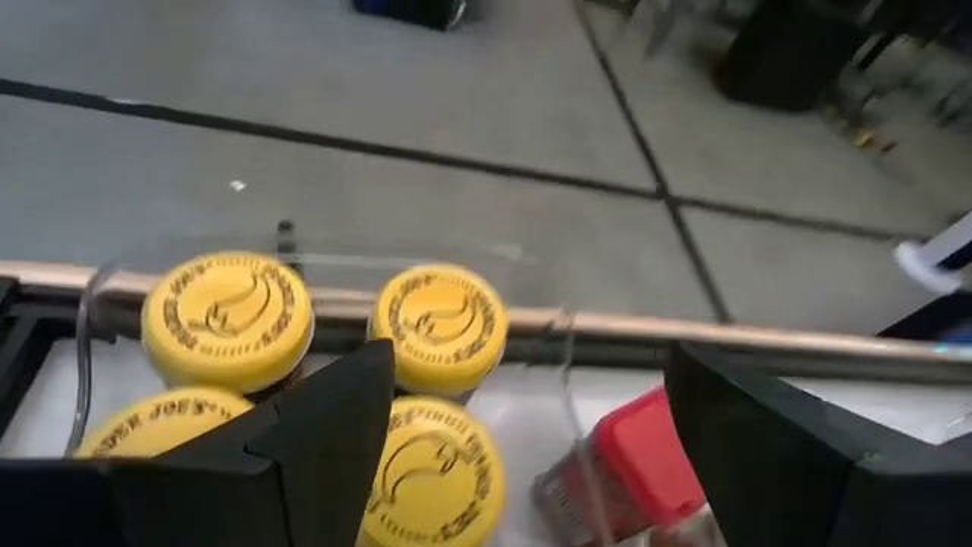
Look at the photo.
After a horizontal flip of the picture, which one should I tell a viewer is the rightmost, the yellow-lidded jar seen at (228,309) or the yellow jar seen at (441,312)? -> the yellow-lidded jar
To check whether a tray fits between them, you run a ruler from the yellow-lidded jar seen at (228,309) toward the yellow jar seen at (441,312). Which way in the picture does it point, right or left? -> right
